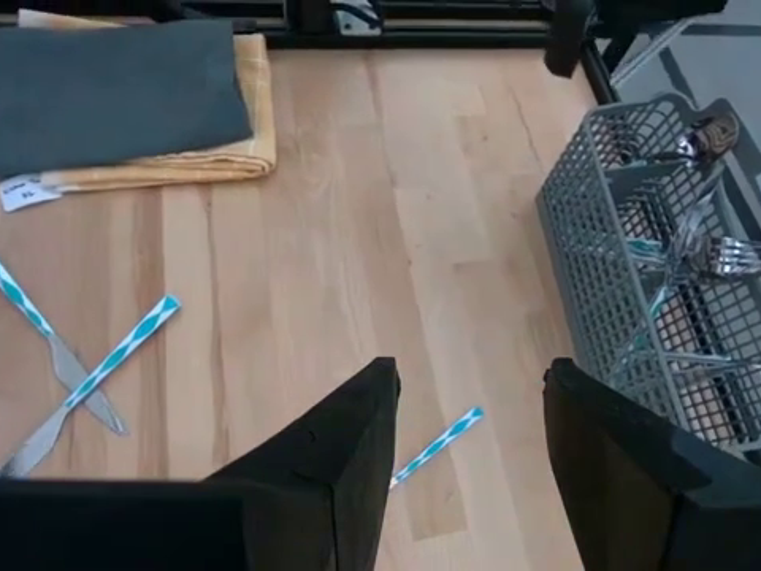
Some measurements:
To line the gripper up with the striped handle at pixel x=474, y=414, it needs to move 1.5 in to the right.
The lateral move that lines the hand up with the basket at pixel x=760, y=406 is 10.4 in to the right.
The lateral shift required before the jaws line up with the fork at pixel x=42, y=441 is 12.4 in to the left.
To line the gripper up with the teal-striped handle at pixel x=168, y=306, it needs to move 9.5 in to the left.
